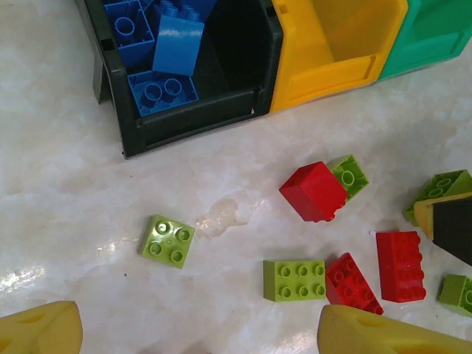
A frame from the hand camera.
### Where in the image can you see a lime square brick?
(167, 241)

